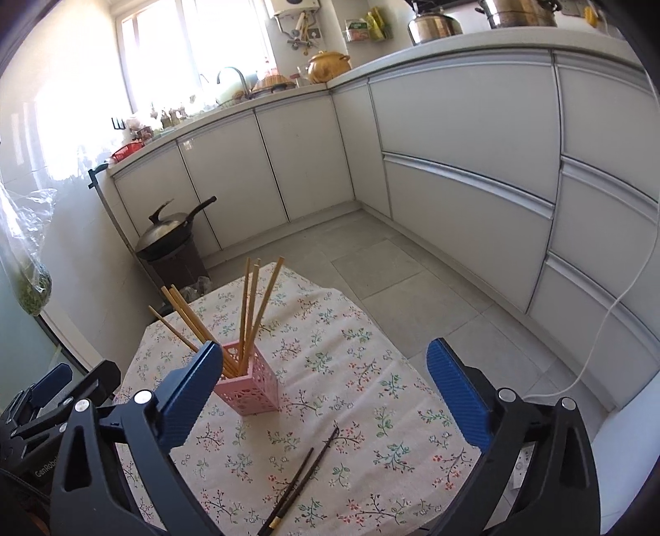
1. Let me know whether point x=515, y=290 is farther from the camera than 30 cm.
Yes.
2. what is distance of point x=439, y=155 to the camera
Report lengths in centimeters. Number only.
64.6
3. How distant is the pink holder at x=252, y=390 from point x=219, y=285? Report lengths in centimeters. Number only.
99.3
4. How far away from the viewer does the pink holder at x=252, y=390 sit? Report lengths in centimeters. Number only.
31.2
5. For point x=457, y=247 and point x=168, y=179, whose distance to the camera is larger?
point x=168, y=179
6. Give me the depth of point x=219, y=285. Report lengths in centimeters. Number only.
119.9
